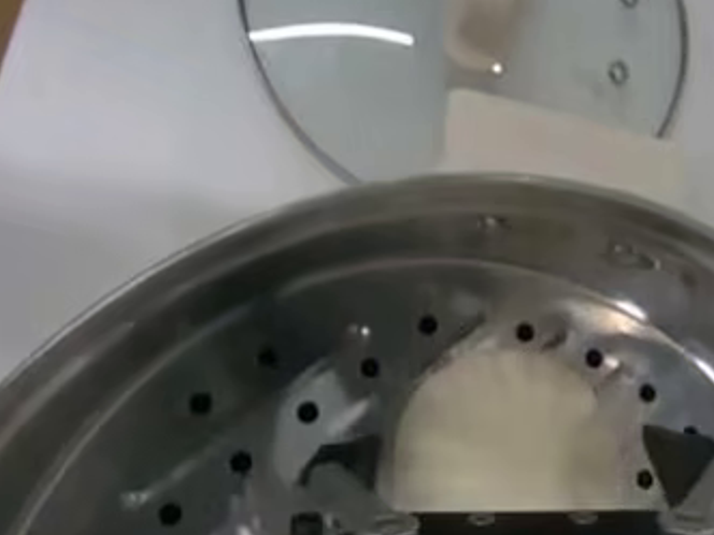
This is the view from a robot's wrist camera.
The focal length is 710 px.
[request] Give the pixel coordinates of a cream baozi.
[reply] x=500, y=435
